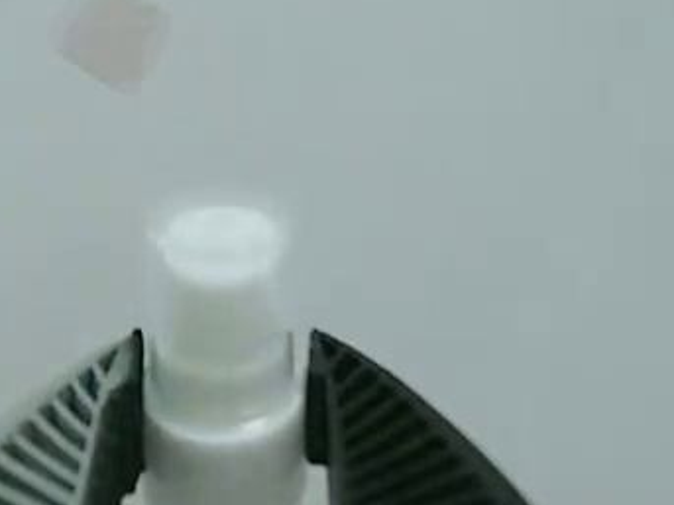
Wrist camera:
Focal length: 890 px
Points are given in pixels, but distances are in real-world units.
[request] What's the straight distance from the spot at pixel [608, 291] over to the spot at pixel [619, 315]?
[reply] 18 mm
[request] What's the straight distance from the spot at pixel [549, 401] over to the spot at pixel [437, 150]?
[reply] 176 mm
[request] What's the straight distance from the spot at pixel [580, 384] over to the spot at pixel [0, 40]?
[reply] 397 mm
